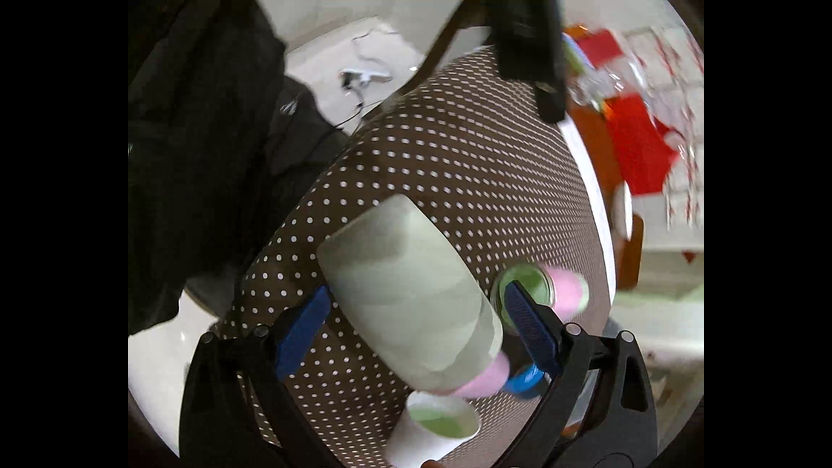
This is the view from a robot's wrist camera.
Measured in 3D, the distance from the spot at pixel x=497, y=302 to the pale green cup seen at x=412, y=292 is 107 mm.
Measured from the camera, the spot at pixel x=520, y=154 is 207 mm away.
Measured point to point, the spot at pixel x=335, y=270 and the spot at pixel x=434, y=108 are 141 mm apart.
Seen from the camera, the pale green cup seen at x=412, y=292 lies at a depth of 103 mm.
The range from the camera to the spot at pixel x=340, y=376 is 124 mm.
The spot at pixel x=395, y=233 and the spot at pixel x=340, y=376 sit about 115 mm from each other.
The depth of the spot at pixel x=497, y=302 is 174 mm.
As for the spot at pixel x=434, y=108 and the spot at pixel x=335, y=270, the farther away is the spot at pixel x=434, y=108.
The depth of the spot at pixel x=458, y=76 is 178 mm.
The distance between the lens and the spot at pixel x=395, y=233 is 106 mm.
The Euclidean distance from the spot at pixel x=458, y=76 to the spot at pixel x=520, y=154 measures 101 mm.
